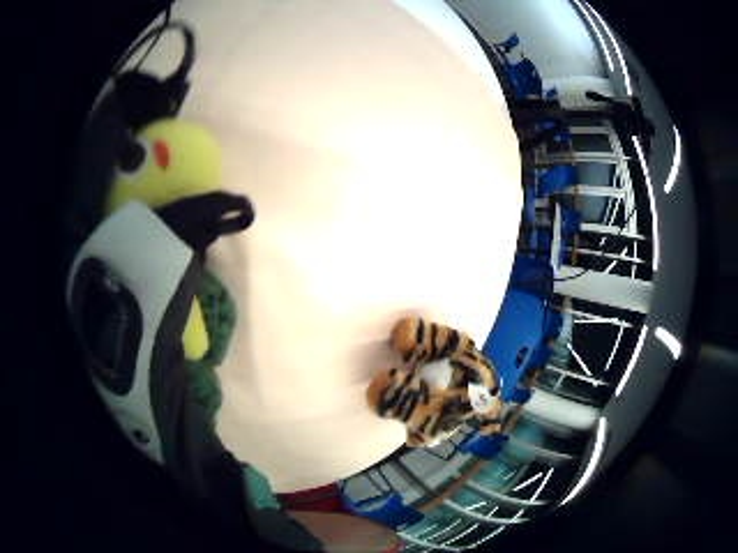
| which farther the surface at (360, 162) or the surface at (372, 358) | the surface at (372, 358) |
| true distance the surface at (427, 137) to the surface at (374, 268) | 4 inches |
| camera depth of the surface at (367, 173) | 3 inches |
| the surface at (374, 273) camera depth | 4 inches |
| lens-to-surface at (427, 137) distance | 4 inches |
| depth to the surface at (374, 268) | 4 inches |
